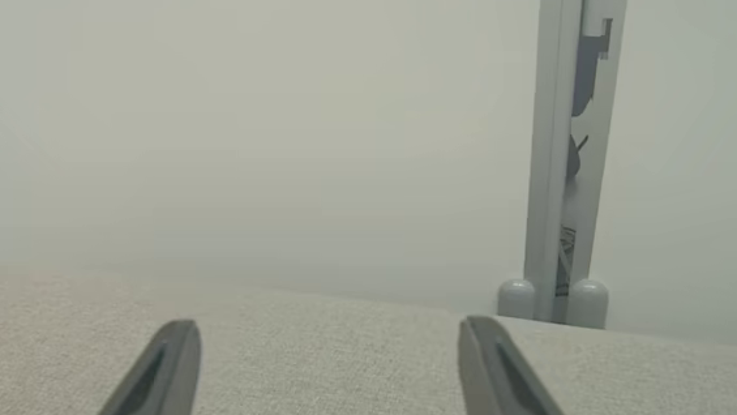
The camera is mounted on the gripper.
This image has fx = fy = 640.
How far away from the viewer does pixel (x=710, y=239) sit?
Answer: ~639 mm.
Please tell me the depth of pixel (x=682, y=148) as seen from the camera.
Answer: ~616 mm.
Estimate the camera's range to pixel (x=555, y=179).
Answer: ~660 mm.
Let me know how far beyond pixel (x=381, y=330) pixel (x=656, y=111) sits along the viewing direction.
Answer: ~202 mm.
Please tell me the depth of pixel (x=148, y=380) as seen from the camera.
Answer: ~87 mm.
Is pixel (x=592, y=252) in excess of 300 mm from the lens? Yes or no?
Answer: Yes.
